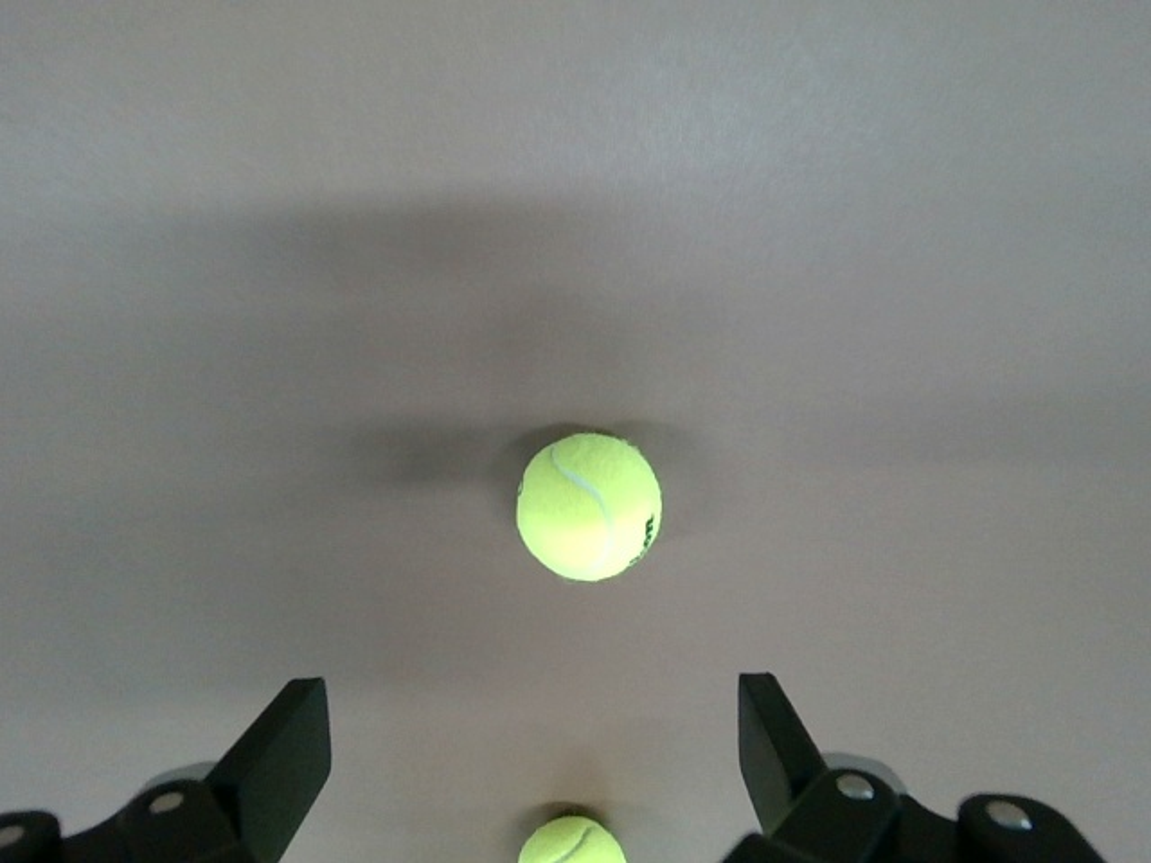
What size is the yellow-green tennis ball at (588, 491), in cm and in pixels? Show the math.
True span ≈ 6.5 cm
Endpoints: (588, 434), (588, 579)
Span in the image = 579 - 434 = 145 px
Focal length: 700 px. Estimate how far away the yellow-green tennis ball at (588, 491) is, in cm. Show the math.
Depth = focal length × true span / span in the image = 700 × 6.5 / 145 = 31.4 cm
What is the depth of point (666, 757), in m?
0.42
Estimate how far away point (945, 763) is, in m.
0.42
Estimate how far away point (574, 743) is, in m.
0.41
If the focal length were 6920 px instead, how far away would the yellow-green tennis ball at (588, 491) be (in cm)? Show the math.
Depth = focal length × true span / span in the image = 6920 × 6.5 / 145 = 310.2 cm
